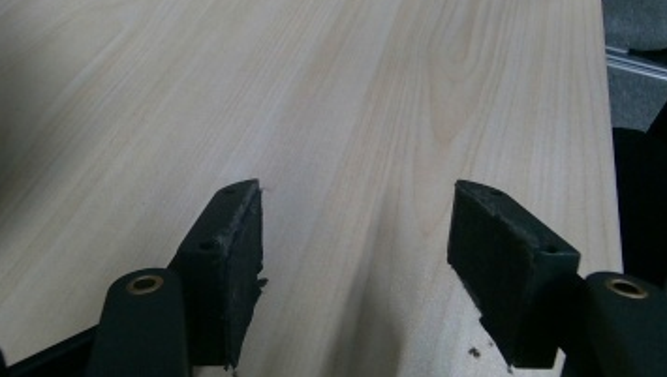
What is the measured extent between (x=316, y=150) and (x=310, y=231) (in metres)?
0.04

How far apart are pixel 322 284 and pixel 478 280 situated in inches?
2.29

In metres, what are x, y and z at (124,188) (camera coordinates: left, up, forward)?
(0.078, 0.000, 0.150)

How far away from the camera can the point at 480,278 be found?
0.297 ft

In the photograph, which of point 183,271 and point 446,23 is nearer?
point 183,271

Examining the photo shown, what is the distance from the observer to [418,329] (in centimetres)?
13.1

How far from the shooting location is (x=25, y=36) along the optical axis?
188 millimetres

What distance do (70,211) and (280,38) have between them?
0.396ft

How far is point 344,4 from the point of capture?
216 mm

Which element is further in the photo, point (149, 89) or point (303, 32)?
point (303, 32)

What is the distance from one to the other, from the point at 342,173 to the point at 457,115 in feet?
0.20

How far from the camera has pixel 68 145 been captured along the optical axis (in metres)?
0.16

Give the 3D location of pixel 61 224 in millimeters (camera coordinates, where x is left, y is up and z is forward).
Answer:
(96, -13, 141)

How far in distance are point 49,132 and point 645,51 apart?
1.59 meters

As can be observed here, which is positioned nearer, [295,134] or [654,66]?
[295,134]

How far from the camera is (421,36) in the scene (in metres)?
0.21

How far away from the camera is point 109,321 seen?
58mm

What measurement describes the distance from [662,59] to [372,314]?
60.45 inches

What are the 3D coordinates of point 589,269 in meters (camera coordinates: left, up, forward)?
(-0.090, -0.028, 0.146)

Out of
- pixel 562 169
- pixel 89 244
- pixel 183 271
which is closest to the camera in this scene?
pixel 183 271

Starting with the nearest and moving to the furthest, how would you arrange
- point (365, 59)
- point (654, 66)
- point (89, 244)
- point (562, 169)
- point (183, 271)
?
point (183, 271), point (89, 244), point (562, 169), point (365, 59), point (654, 66)

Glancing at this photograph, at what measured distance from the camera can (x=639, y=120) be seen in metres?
1.12

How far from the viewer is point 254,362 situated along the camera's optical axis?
0.12 m
